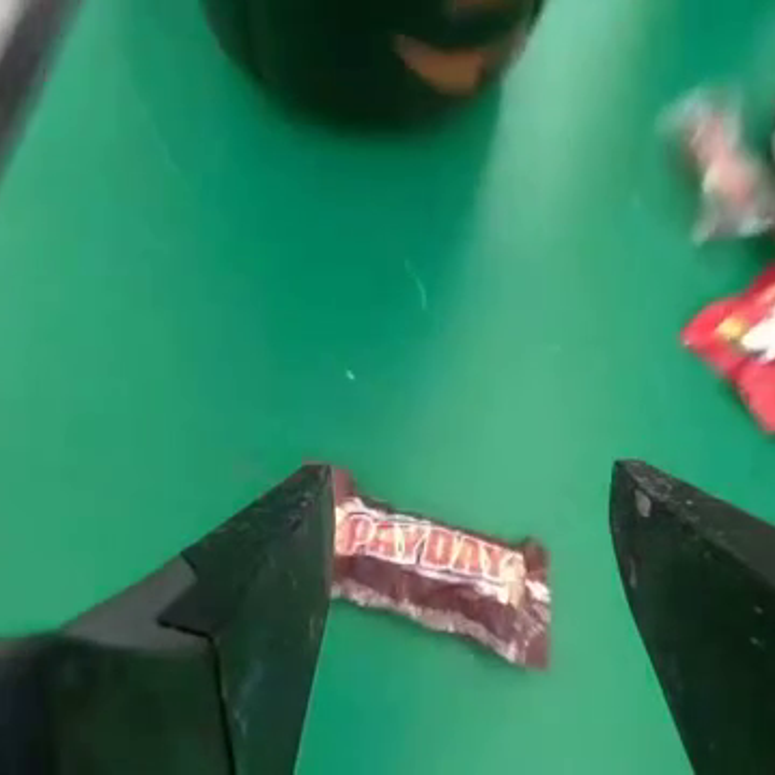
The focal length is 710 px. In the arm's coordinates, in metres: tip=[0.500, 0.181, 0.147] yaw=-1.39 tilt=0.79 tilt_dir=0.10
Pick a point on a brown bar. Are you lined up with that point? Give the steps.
Brown bar: at (438, 580)
Where the gripper would land if lowered vertically: (399, 609)
Gap right in the picture ≈ 0.013 m
Gap up in the picture ≈ 0.009 m
Picture right, in the arm's axes = (cos(yaw), sin(yaw)) = (cos(-1.39), sin(-1.39)) = (0.180, -0.984)
Picture up, in the arm's axes = (-sin(yaw), cos(yaw)) = (0.984, 0.180)
Move = gap right × picture right + gap up × picture up = 0.013 × (0.180, -0.984) + 0.009 × (0.984, 0.180) = (0.011, -0.011) m
Target = tip + move = (0.500, 0.181) + (0.011, -0.011) = (0.511, 0.170) m
Distance to move = √(0.011² + (-0.011)²) = 0.016 m
Lined up (within 0.02 m)? 0.016 < 0.02, so yes
